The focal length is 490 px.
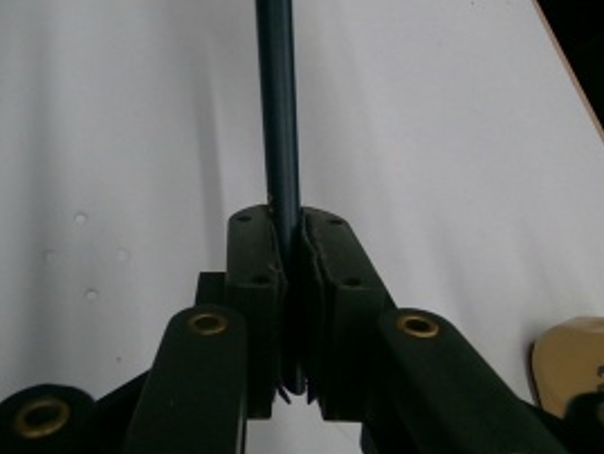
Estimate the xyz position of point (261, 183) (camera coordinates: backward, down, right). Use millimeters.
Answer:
(-182, -16, -16)

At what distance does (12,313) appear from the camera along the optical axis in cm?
11.3

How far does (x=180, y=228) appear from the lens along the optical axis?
15.2 centimetres

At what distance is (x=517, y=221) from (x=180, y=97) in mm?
208

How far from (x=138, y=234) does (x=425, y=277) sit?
127 mm

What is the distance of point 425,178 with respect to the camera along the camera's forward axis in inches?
9.91

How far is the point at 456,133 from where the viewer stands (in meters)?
0.29

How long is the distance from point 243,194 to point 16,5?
9.7cm

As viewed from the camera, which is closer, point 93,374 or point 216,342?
point 216,342

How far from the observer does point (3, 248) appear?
0.12 m

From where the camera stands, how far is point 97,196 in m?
0.14

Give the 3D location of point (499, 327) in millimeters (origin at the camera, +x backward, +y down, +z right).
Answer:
(-235, 46, 89)

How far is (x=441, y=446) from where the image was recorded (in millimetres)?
54

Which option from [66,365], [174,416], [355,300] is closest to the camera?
[174,416]

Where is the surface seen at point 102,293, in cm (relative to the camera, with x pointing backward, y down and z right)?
(-12.9, 1.8, -5.5)

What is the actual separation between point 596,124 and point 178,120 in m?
0.42

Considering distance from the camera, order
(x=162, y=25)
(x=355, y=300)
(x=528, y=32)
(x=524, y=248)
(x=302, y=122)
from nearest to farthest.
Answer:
(x=355, y=300) < (x=162, y=25) < (x=302, y=122) < (x=524, y=248) < (x=528, y=32)

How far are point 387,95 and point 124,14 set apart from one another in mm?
142

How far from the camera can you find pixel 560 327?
0.23 metres

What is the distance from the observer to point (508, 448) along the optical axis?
5.1 cm

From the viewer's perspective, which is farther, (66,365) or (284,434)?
(284,434)

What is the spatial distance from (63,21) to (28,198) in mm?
70

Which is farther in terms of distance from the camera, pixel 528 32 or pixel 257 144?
pixel 528 32
